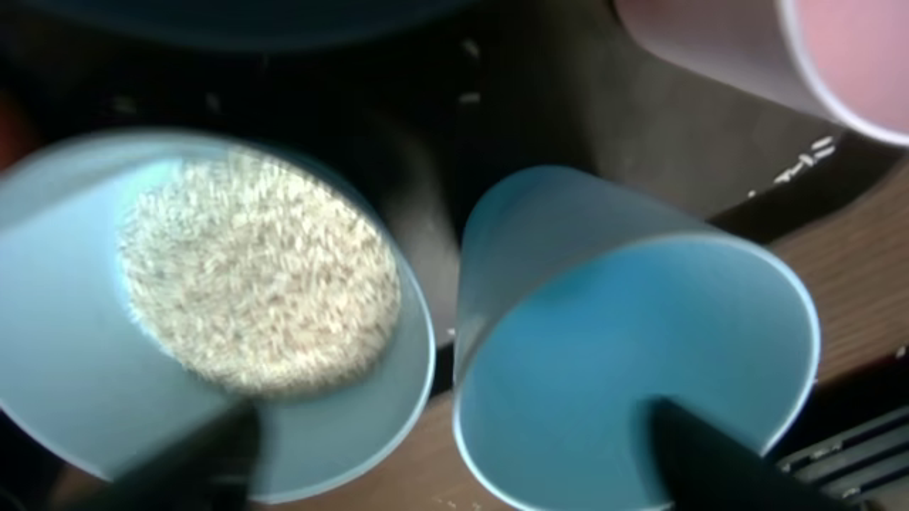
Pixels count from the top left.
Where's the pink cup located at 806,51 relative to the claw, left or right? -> right
